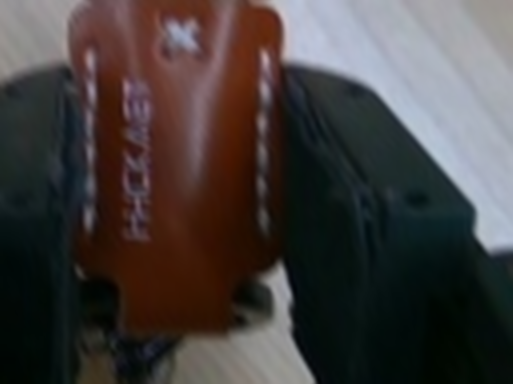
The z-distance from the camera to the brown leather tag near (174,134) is 8.3 cm.
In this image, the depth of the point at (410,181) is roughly 7.9 cm.
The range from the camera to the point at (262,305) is 8.9 cm.
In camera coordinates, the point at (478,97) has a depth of 17.4 cm.
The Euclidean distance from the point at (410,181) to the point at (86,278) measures 3.2 cm.
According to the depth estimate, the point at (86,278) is 8.6 cm from the camera.
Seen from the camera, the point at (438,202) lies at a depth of 7.7 cm.
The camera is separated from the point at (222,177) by 8.5 cm.
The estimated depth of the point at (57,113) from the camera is 8.4 cm.
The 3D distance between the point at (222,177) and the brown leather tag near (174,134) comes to 0.6 cm.
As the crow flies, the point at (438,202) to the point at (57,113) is 3.6 cm.
